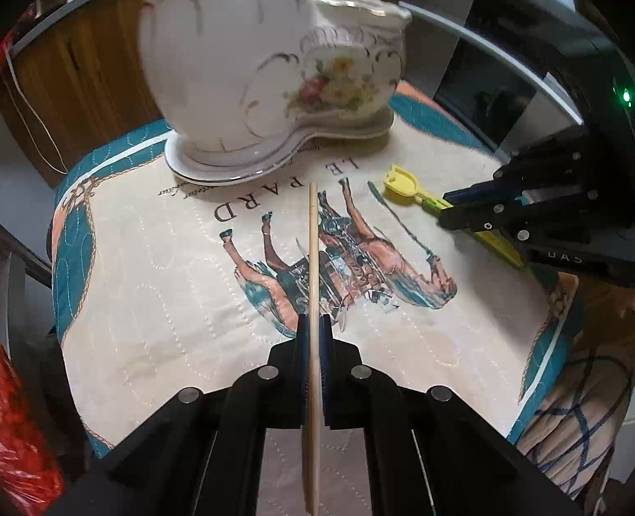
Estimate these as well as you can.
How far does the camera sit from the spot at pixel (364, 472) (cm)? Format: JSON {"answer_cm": 9.3}
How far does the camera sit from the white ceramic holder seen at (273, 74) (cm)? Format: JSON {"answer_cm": 9.3}
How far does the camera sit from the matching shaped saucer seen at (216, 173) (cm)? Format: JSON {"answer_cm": 13.9}
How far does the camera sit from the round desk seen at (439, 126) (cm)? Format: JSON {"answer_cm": 22.7}
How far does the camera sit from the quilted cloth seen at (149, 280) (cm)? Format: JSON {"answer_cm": 12.4}
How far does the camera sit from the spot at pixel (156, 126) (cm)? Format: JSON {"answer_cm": 17.7}
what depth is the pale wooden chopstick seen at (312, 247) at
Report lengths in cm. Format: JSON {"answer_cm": 14.2}
